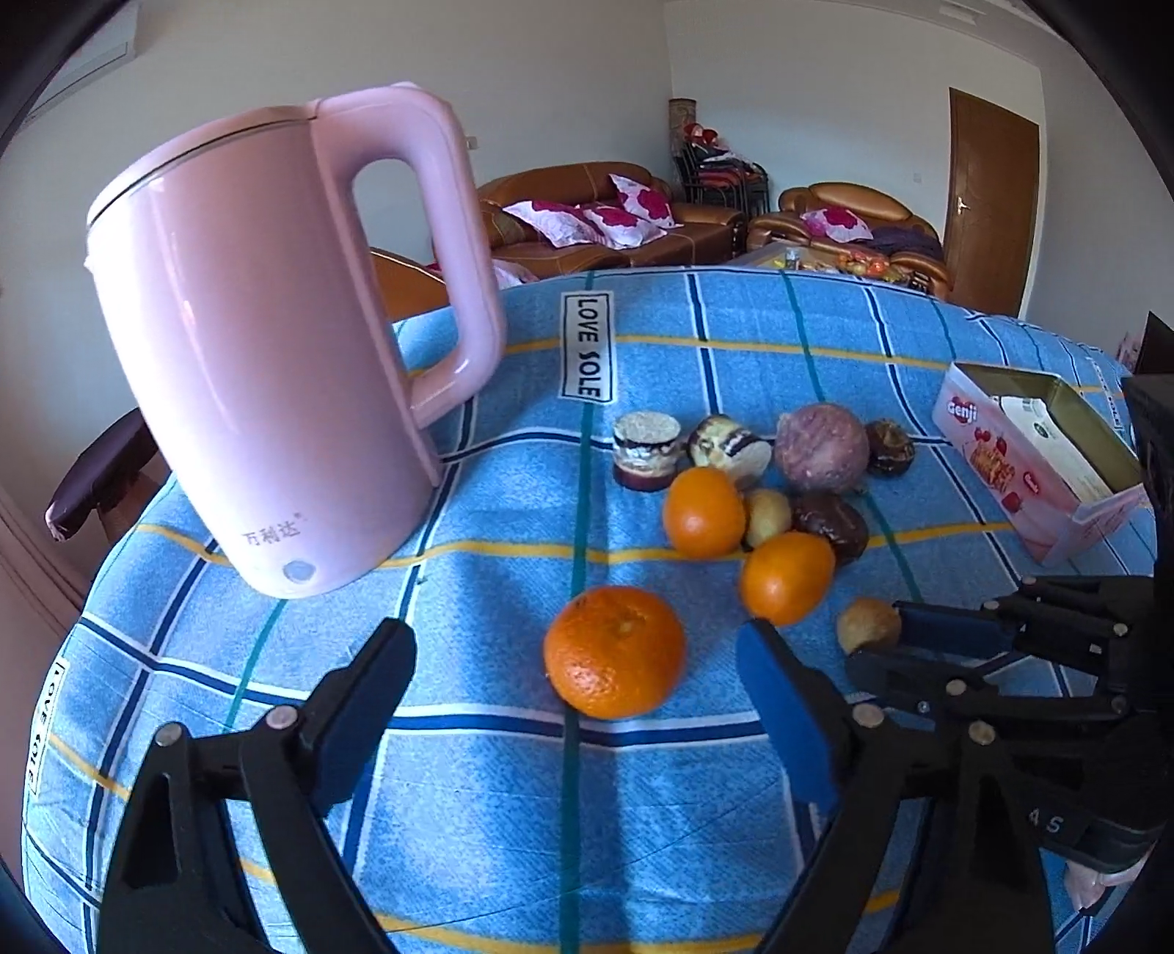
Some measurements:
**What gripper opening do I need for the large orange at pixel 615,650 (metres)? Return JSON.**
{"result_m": 0.048}

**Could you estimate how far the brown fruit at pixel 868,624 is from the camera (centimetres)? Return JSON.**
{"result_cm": 13.3}

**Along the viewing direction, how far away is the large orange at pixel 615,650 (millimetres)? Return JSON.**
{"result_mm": 131}

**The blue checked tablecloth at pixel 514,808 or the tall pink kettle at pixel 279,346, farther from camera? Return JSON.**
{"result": "tall pink kettle"}

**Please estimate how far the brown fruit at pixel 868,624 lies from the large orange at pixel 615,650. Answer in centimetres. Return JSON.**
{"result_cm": 9.4}

